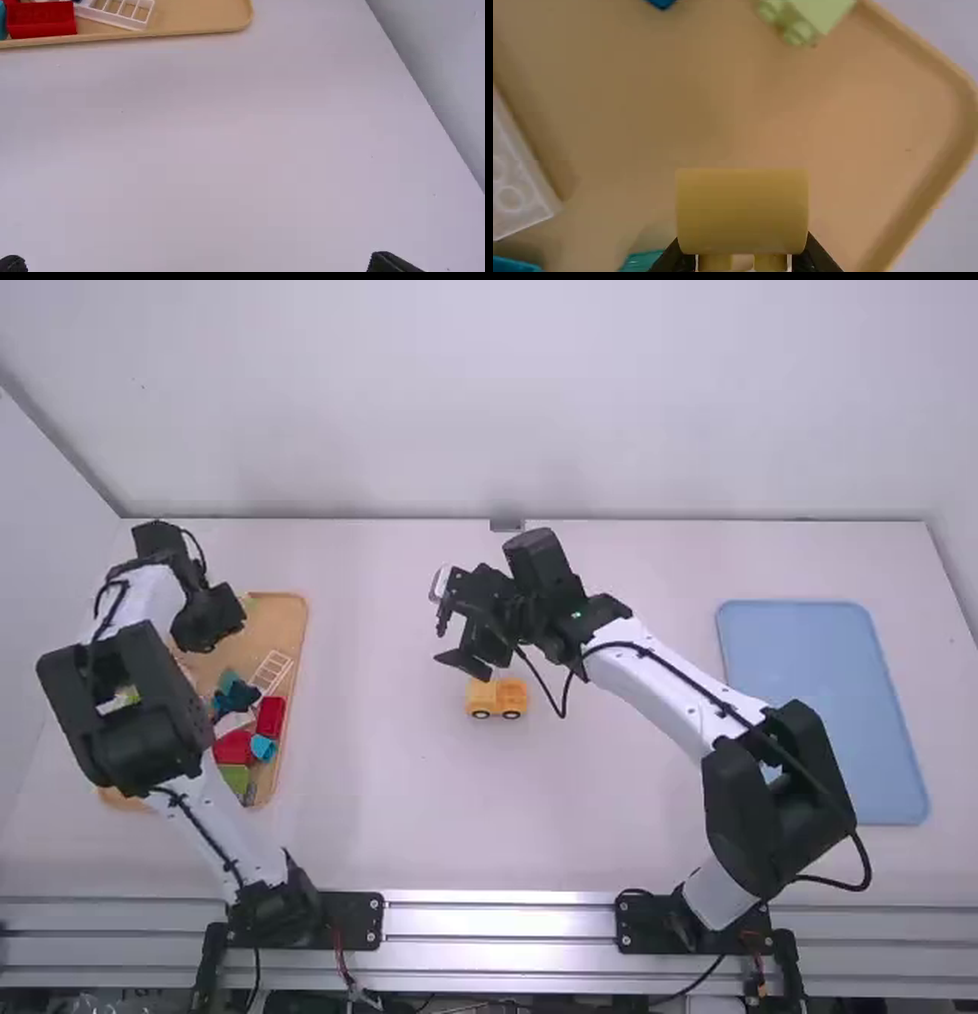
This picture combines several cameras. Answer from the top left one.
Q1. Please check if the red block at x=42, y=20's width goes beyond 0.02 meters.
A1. Yes

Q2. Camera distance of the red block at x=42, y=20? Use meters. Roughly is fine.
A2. Depth: 0.35 meters.

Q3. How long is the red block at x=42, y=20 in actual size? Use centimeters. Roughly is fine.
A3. It's about 7 centimeters long.

